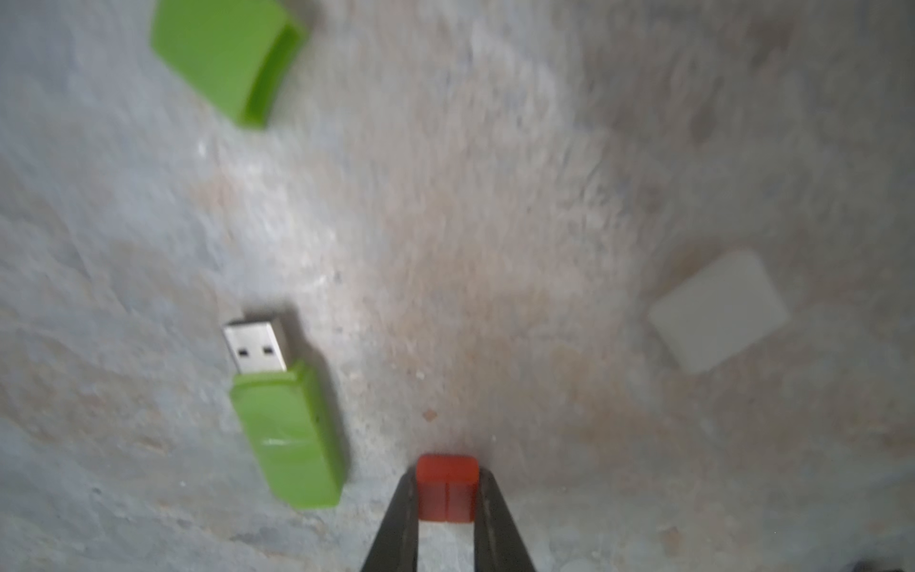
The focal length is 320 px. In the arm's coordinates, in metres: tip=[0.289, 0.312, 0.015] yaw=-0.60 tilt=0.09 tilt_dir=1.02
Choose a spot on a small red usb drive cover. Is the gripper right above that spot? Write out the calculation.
Small red usb drive cover: pixel (446, 488)
Spot straight below the gripper: (446, 485)
Gap right in the picture: about -0.001 m
Gap up in the picture: about 0.008 m
Picture right, in the arm's axes = (cos(yaw), sin(yaw)) = (cos(-0.60), sin(-0.60)) = (0.825, -0.565)
Picture up, in the arm's axes = (-sin(yaw), cos(yaw)) = (0.565, 0.825)
Move = gap right * picture right + gap up * picture up = -0.001 * (0.825, -0.565) + 0.008 * (0.565, 0.825) = (0.004, 0.007) m
Target = tip + move = (0.289, 0.312) + (0.004, 0.007) = (0.293, 0.319) m
Length of the move = sqrt(0.004^2 + 0.007^2) = 0.008 m
Lined up (within 0.02 m)? 0.008 < 0.02, so yes
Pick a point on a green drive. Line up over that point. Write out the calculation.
Green drive: pixel (281, 421)
Spot straight below the gripper: (446, 485)
Gap right in the picture: about -0.041 m
Gap up in the picture: about 0.028 m
Picture right, in the arm's axes = (cos(yaw), sin(yaw)) = (cos(-0.60), sin(-0.60)) = (0.825, -0.565)
Picture up, in the arm's axes = (-sin(yaw), cos(yaw)) = (0.565, 0.825)
Move = gap right * picture right + gap up * picture up = -0.041 * (0.825, -0.565) + 0.028 * (0.565, 0.825) = (-0.018, 0.046) m
Target = tip + move = (0.289, 0.312) + (-0.018, 0.046) = (0.271, 0.358) m
Length of the move = sqrt((-0.018)^2 + 0.046^2) = 0.049 m
Lined up to begin with (within 0.02 m)? 0.049 >= 0.02, so no
